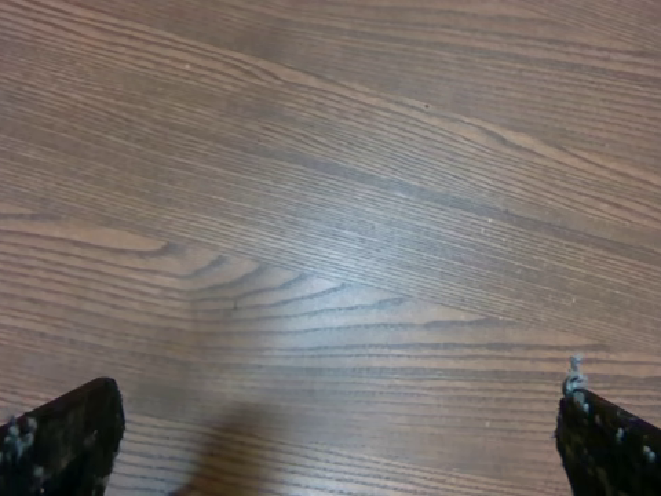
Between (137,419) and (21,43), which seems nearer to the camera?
(137,419)

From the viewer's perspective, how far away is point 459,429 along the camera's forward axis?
0.34 metres

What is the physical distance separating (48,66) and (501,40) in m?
0.37

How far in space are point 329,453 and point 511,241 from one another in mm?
221

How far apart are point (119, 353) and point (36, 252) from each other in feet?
0.30

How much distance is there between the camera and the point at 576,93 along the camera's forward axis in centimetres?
39.6

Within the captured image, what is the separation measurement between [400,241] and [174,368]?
19.2 centimetres

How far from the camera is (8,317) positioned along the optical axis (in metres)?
0.31

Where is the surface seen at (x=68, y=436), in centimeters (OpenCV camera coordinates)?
(-4.5, 3.3, 7.8)

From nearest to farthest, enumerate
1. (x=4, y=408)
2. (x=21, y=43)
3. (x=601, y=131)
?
(x=4, y=408)
(x=21, y=43)
(x=601, y=131)

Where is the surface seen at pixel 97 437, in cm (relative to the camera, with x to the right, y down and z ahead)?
(-4.5, 3.6, 8.7)

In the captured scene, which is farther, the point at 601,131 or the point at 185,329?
the point at 601,131

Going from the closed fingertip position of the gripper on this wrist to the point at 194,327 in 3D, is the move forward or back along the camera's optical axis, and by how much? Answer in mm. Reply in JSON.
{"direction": "forward", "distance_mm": 231}

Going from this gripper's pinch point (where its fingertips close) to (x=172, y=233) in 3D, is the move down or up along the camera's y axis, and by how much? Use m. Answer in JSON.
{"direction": "up", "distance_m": 0.045}

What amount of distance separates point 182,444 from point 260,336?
0.09 metres

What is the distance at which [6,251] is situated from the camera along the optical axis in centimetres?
31.8

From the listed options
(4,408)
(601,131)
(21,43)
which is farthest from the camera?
(601,131)

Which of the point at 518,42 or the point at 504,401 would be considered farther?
the point at 518,42

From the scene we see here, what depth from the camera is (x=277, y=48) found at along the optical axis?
14.37 inches

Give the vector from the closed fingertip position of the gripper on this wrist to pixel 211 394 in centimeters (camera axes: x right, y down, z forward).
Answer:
(-8.7, 7.1, 22.6)

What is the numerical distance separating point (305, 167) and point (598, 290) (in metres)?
0.27

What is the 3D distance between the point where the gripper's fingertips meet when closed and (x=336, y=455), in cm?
25.9

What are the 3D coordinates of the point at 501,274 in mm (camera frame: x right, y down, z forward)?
(141, 22, 362)

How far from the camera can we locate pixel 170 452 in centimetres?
31.2

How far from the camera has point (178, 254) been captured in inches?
13.07

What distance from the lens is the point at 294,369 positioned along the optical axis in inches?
13.02

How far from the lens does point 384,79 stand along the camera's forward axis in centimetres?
37.3
